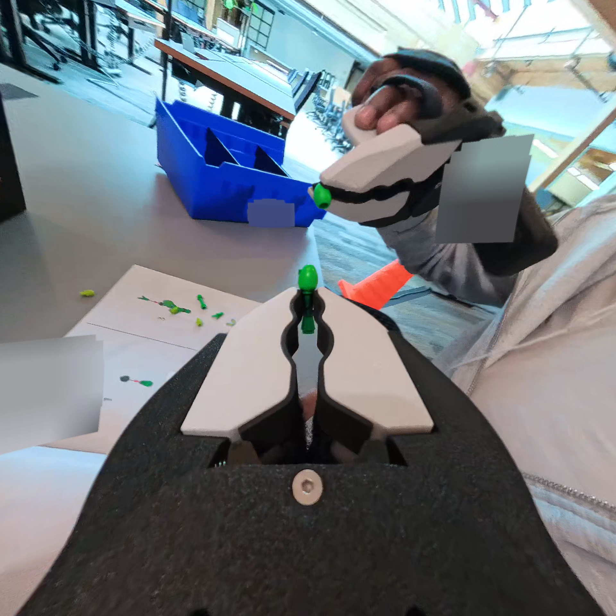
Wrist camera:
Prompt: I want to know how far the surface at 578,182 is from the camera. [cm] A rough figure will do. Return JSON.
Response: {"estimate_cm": 399}

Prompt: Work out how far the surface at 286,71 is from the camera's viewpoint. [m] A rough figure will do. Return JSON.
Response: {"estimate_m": 4.82}

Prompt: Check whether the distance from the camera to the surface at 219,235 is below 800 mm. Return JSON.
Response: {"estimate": true}

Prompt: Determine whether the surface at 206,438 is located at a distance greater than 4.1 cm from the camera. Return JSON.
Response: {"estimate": true}

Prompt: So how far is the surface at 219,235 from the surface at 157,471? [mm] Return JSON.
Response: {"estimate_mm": 402}

